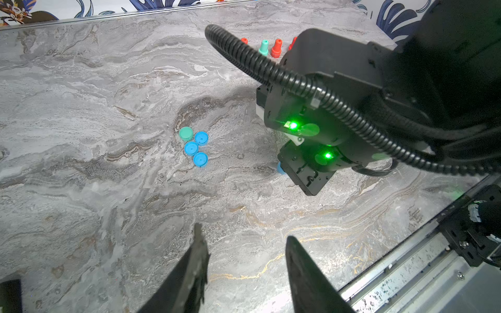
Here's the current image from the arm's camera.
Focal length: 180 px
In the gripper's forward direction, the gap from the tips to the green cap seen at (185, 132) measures 25.5 centimetres.
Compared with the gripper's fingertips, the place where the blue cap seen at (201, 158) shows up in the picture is higher.
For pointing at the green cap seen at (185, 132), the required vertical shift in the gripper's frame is down.
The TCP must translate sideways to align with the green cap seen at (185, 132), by 11.9 centimetres to the left.
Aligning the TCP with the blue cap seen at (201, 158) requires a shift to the left.
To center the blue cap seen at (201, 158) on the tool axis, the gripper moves 8.4 centimetres to the left and 7.5 centimetres down.
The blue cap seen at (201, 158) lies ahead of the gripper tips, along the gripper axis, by 21.9 centimetres.
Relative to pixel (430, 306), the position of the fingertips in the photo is higher.
